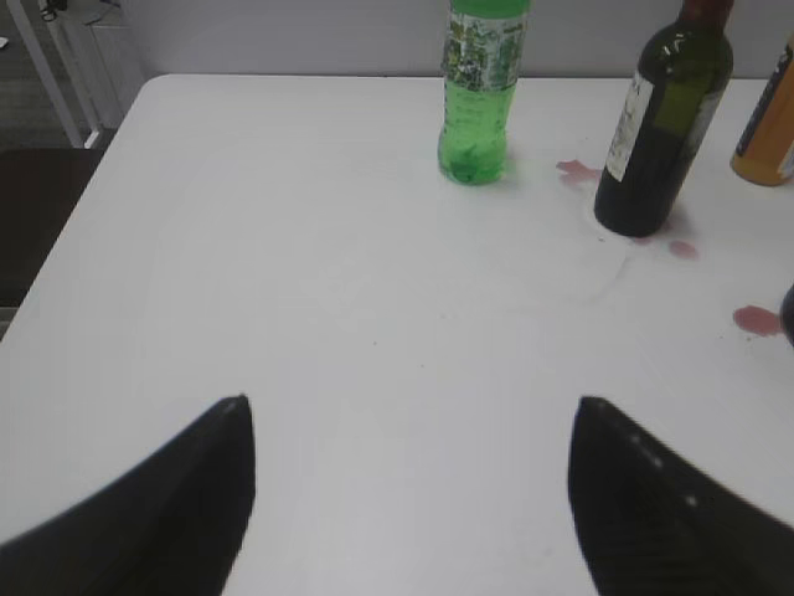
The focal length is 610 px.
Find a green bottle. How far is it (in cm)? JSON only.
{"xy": [474, 93], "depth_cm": 51.3}
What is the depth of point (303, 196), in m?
0.572
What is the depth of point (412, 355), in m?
0.447
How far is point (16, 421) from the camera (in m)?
0.408
